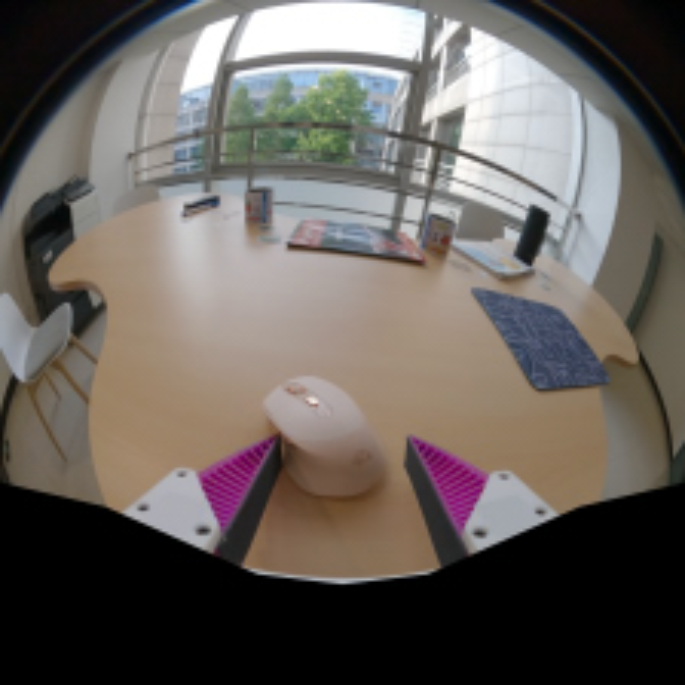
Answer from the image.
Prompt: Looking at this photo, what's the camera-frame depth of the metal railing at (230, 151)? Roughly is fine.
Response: 157 centimeters

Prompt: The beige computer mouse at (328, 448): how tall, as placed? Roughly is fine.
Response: 4 centimeters

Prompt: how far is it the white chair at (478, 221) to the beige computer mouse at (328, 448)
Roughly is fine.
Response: 159 centimeters

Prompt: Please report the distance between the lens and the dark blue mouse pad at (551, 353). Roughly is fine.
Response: 35 centimeters

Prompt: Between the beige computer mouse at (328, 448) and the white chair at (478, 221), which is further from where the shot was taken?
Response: the white chair

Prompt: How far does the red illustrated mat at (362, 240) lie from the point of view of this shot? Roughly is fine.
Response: 56 centimeters

